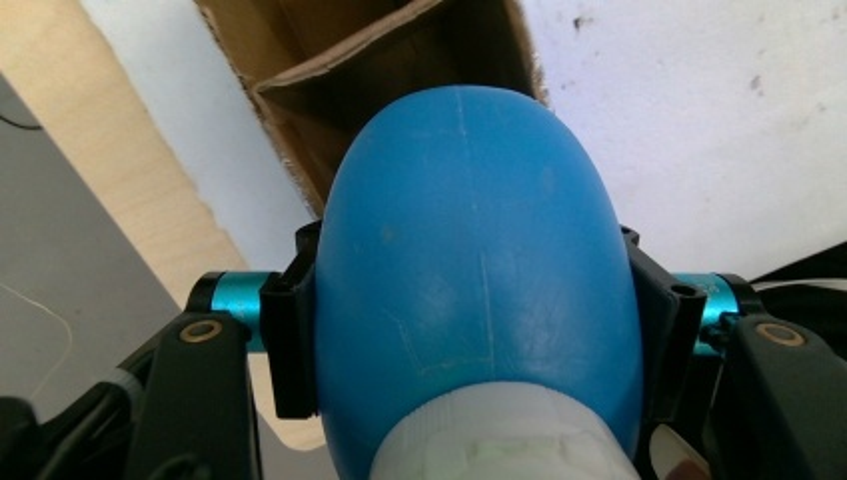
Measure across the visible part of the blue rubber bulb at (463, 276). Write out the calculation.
Actual size: about 6.0 cm
Endpoints: (316, 291), (626, 261)
Apparent size = sqrt((626 - 316)^2 + (291 - 261)^2) = 311 px
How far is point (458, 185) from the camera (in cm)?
7.7
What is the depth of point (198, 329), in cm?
7.3
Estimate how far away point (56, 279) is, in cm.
109.7
